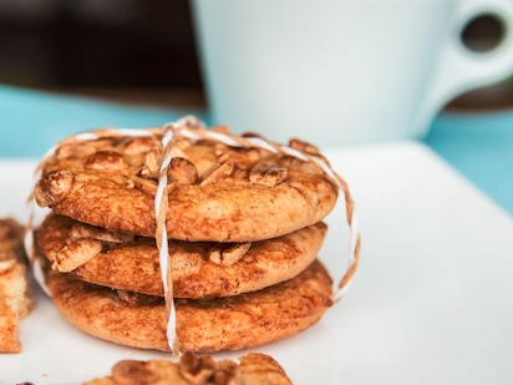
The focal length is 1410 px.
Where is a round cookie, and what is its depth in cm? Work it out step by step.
Position in the image: (193, 183)
Endpoints: (39, 176), (335, 191)
Size in the image = √((335 − 39)² + (191 − 176)²) = 296 px
Actual size ≈ 6.9 cm
Distance = focal length × actual size ÷ size in the image = 1410 × 6.9 ÷ 296 = 32.9 cm
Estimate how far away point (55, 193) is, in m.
0.322
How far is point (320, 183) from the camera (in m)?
0.336
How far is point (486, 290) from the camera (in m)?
0.349
